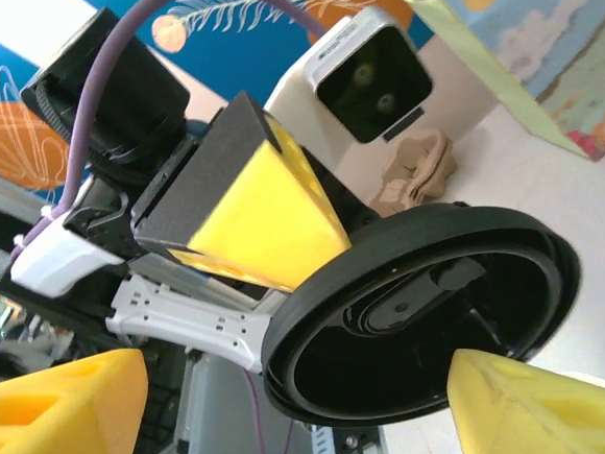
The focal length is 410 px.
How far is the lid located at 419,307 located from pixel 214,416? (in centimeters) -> 82.9 cm
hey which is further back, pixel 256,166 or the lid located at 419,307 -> The lid located at 419,307
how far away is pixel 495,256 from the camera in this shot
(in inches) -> 4.6 in
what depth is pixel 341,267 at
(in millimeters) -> 89 mm
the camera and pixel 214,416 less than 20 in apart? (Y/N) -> N
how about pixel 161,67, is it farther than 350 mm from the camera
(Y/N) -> N
